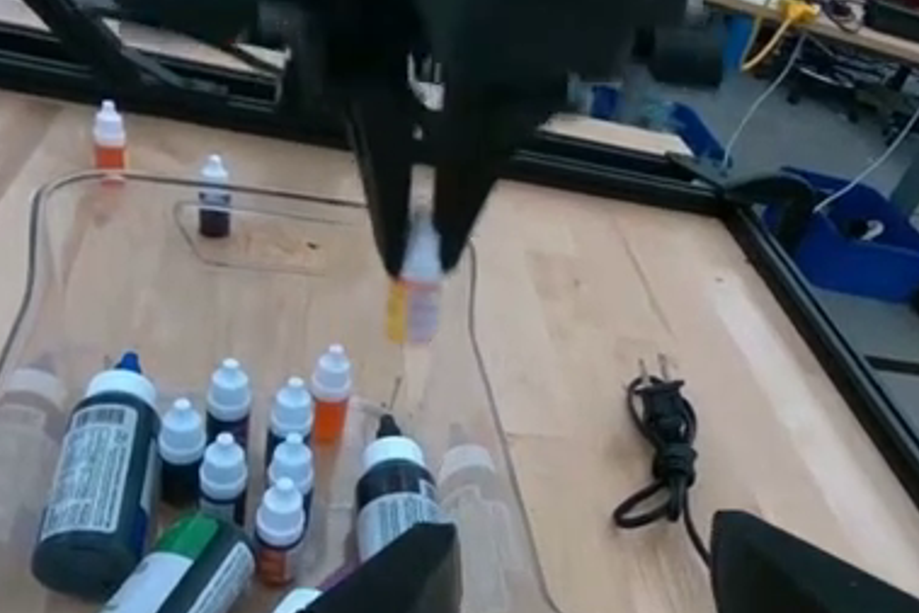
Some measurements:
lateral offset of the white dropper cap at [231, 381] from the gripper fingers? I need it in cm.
left by 12.5 cm
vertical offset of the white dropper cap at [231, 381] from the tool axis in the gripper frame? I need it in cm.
down by 4.6 cm
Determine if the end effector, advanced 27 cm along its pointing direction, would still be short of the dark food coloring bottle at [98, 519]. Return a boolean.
false
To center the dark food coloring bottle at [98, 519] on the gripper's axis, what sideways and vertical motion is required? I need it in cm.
left by 15.4 cm and down by 7.4 cm
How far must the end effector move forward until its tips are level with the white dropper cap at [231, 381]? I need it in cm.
about 20.7 cm
